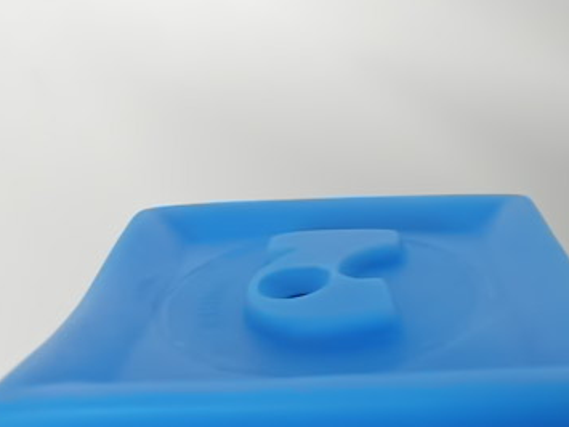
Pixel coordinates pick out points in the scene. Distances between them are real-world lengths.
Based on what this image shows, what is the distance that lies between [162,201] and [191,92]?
3.6 cm

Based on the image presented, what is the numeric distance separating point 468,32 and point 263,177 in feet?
0.25

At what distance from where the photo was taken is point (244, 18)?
0.800 feet

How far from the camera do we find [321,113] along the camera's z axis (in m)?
0.25

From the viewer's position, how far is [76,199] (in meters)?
0.26

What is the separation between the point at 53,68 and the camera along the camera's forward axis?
0.828 ft

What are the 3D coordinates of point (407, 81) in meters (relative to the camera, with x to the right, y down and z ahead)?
(0.038, -0.040, 0.245)

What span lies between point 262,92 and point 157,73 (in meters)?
0.03

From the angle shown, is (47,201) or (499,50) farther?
(47,201)

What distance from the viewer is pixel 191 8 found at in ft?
0.80

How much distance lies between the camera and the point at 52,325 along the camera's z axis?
0.28m

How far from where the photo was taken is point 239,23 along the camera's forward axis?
0.802ft

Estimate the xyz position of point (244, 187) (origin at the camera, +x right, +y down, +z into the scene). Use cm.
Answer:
(-1.3, -0.8, 25.8)

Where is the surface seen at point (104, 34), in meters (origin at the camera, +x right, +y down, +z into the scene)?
(-0.053, -0.053, 0.248)

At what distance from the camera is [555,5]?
0.24 m

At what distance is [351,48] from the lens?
0.799ft

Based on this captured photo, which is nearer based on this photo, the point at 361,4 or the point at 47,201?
the point at 361,4

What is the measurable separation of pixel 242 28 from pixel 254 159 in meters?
0.04

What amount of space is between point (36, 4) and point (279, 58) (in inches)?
2.87

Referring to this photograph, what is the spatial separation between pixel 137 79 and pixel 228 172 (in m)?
0.04
